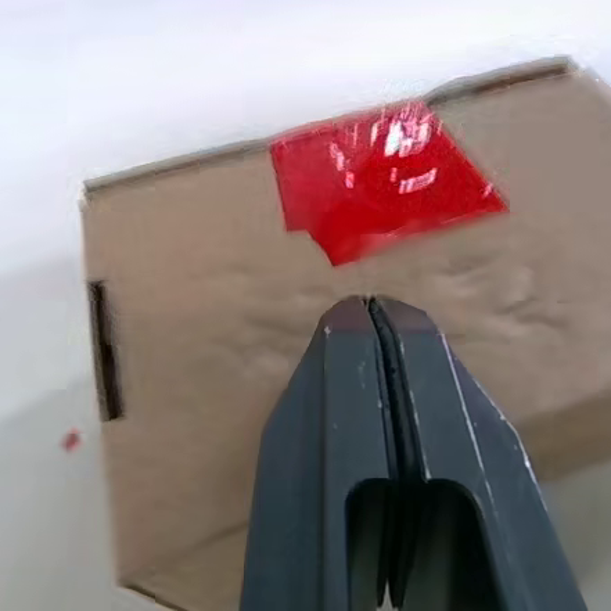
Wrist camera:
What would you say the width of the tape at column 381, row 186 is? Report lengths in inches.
About 1.8 in.
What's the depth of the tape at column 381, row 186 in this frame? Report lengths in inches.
About 5.0 in from the camera.
